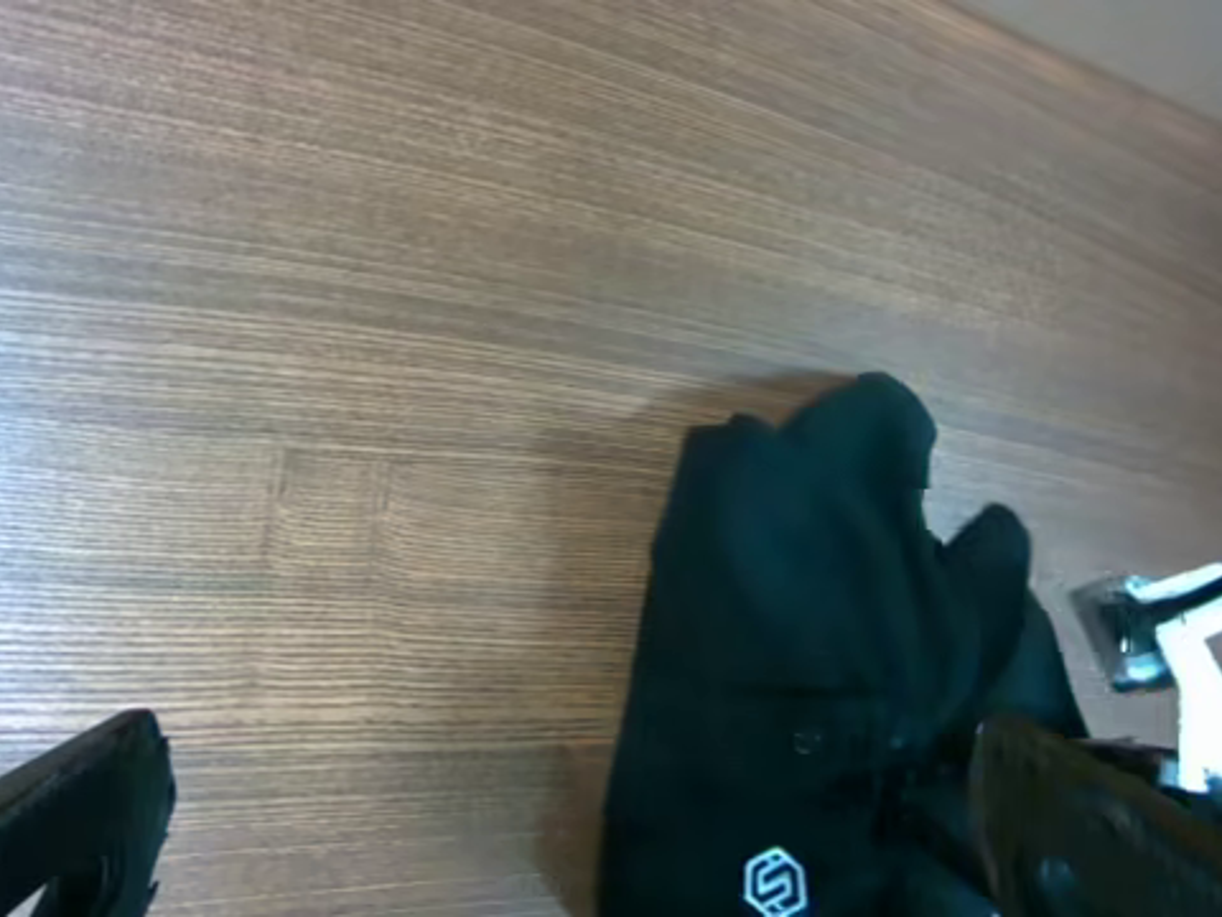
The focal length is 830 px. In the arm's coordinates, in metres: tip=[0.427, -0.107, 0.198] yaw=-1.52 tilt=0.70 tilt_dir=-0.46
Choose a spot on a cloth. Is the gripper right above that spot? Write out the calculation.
Cloth: at (843, 635)
Going straight down, the gripper lands at: (341, 633)
Gap right in the picture ≈ 0.170 m
Gap up in the picture ≈ 0.000 m
Picture right, in the arm's axes = (cos(yaw), sin(yaw)) = (cos(-1.52), sin(-1.52)) = (0.051, -0.999)
Picture up, in the arm's axes = (-sin(yaw), cos(yaw)) = (0.999, 0.051)
Move = gap right · picture right + gap up · picture up = 0.170 · (0.051, -0.999) + 0.000 · (0.999, 0.051) = (0.009, -0.170) m
Goal = tip + move = (0.427, -0.107) + (0.009, -0.170) = (0.436, -0.277) m
Length of the move = √(0.009² + (-0.170)²) = 0.170 m
Lined up (within 0.02 m)? 0.170 ≥ 0.02, so no
